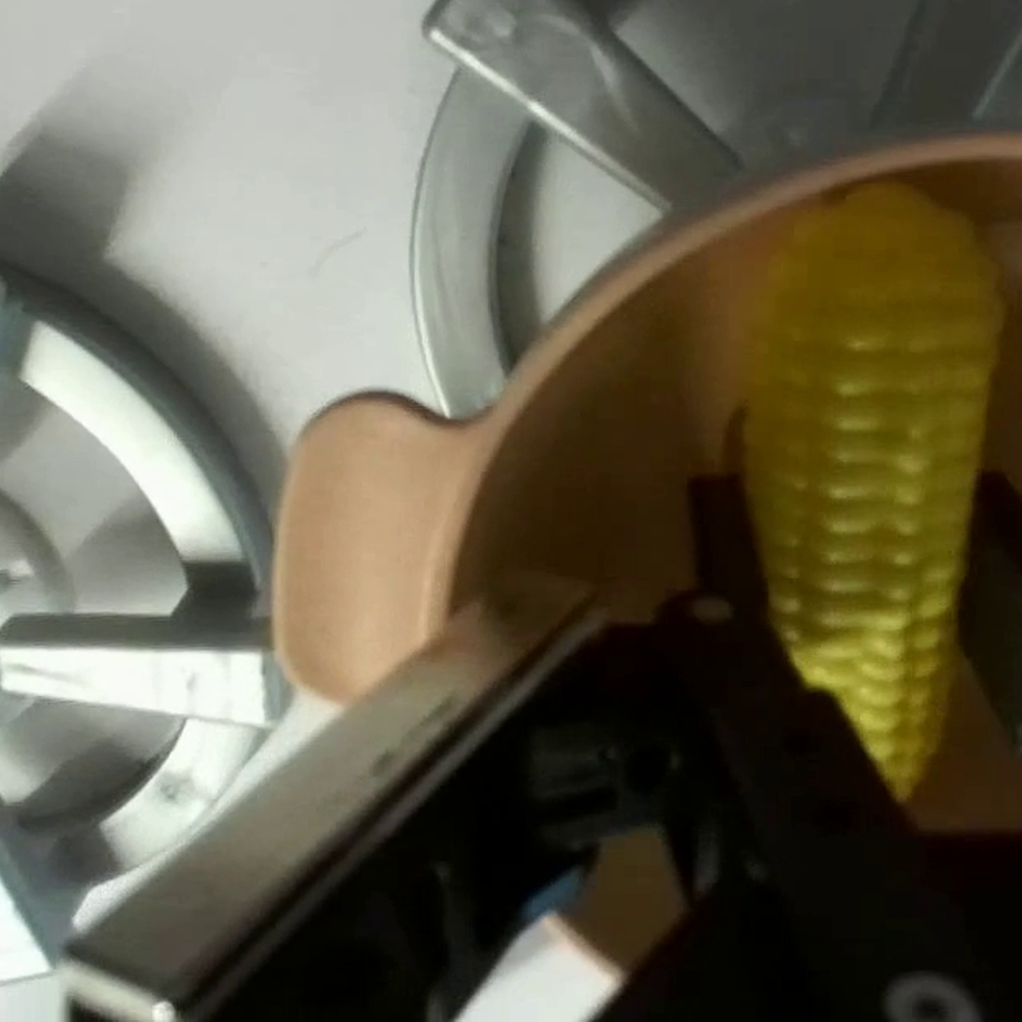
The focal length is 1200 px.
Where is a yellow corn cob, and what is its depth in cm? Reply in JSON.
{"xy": [880, 315], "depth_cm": 13.6}
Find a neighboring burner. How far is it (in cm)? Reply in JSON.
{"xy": [41, 516], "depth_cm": 20.8}
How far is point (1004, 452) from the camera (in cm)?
17.3
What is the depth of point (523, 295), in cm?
19.4
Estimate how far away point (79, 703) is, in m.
0.22
